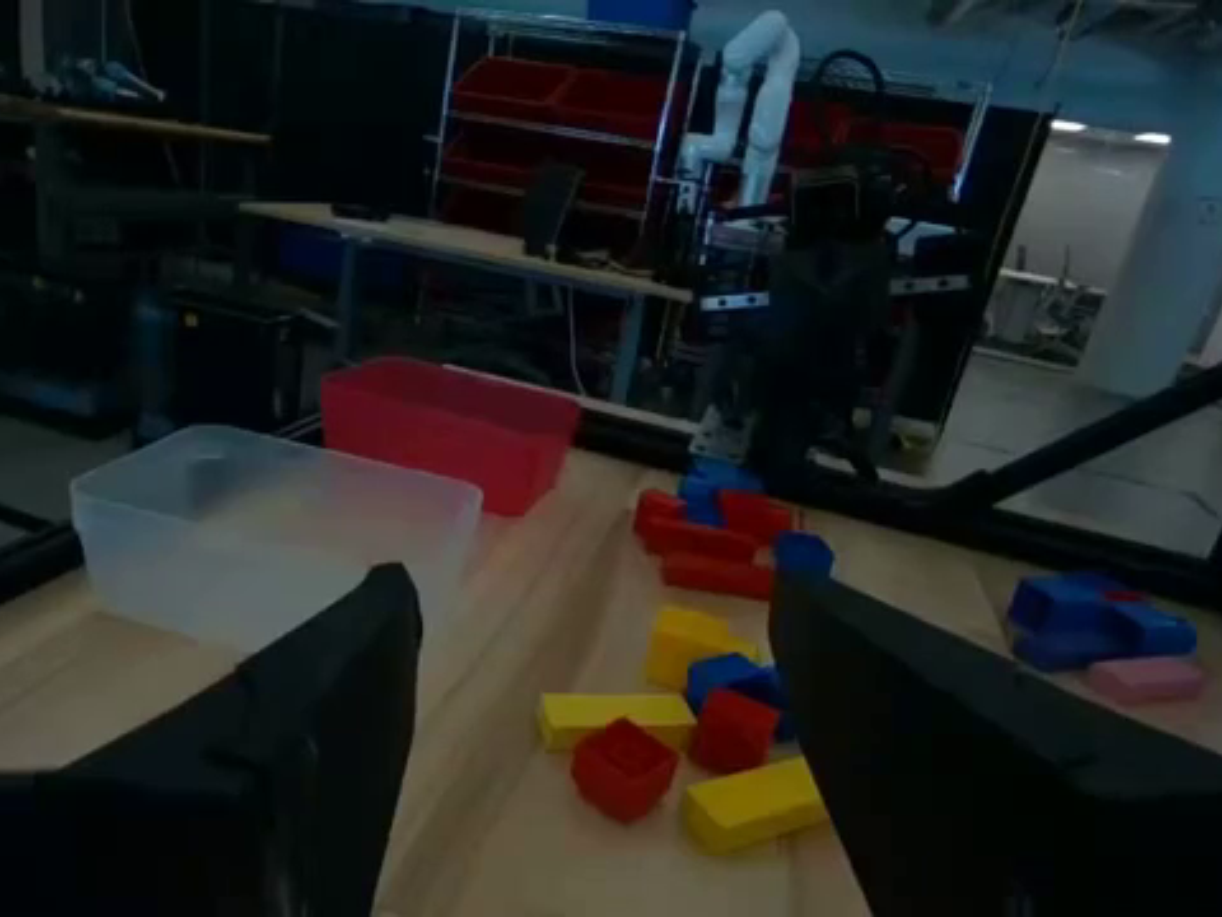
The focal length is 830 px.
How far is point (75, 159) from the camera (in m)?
3.279
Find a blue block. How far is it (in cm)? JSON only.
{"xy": [810, 548], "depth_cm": 58.2}
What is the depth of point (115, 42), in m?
3.437
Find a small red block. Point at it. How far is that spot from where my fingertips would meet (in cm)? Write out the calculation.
Where the fingertips would meet: pixel (607, 610), depth ~ 11.0 cm
Small red block: pixel (759, 518), depth ~ 62.7 cm
Ahead = object depth - fingertip depth = 62.7 - 11.0 = 51.7 cm
Right of the fingertips ~ 16.4 cm
Down from the fingertips ~ 2.1 cm
Total distance = sqrt(ahead**2 + right**2 + down**2) = sqrt(51.7**2 + 16.4**2 + 2.1**2) = 54.3 cm
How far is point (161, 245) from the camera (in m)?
3.348
